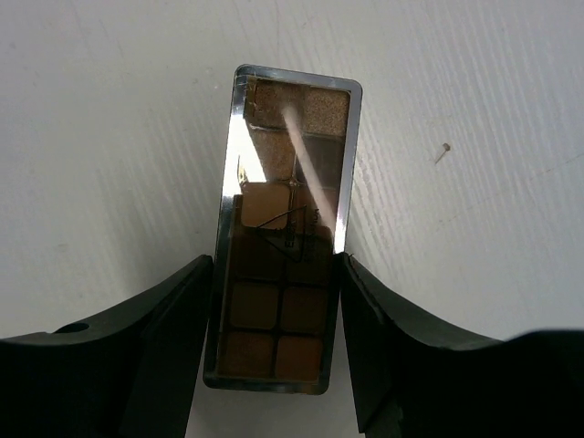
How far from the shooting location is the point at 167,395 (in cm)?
9.1

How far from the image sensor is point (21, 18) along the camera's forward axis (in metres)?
0.154

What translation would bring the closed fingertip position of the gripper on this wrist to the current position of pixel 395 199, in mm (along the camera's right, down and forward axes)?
(52, -28, 9)

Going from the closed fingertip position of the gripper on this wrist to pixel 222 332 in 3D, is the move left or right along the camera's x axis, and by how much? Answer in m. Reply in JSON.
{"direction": "left", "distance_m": 0.022}

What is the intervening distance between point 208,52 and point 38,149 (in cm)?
8.8

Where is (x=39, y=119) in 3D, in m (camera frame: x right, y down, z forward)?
(-0.112, -0.047, 0.157)

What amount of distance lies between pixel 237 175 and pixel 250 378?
82 mm

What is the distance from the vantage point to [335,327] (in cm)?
14.7

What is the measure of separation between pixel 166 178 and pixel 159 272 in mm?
43

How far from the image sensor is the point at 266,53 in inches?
6.06

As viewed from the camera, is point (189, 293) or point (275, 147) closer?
point (189, 293)

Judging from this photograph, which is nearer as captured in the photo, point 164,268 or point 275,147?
point 275,147

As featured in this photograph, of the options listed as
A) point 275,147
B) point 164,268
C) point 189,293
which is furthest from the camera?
point 164,268

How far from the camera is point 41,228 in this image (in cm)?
16.2

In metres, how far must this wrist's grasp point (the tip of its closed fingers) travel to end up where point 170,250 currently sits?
0.051

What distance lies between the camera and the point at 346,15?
0.152 m

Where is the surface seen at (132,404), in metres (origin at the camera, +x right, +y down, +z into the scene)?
(-0.032, 0.036, 0.072)

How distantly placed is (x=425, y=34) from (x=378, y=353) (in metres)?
0.137

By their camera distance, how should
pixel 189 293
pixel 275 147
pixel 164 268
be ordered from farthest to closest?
1. pixel 164 268
2. pixel 275 147
3. pixel 189 293

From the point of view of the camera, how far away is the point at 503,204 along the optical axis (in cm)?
15.9

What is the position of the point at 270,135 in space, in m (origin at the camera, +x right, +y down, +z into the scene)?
(-0.009, -0.035, 0.141)

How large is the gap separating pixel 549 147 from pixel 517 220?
1.37 inches

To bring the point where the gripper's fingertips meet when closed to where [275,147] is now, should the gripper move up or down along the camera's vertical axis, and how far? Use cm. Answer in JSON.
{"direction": "up", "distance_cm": 4.7}

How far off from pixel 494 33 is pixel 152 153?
0.158 metres

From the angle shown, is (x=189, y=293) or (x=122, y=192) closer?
(x=189, y=293)

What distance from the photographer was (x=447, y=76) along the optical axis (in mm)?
154

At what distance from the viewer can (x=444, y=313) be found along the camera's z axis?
0.163 metres
